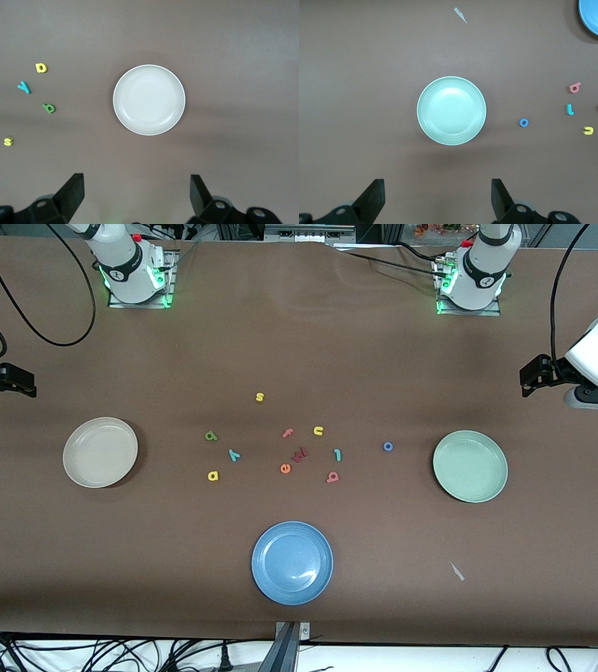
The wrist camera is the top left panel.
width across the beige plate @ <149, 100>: 20.0 centimetres
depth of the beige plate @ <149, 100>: 51.7 centimetres
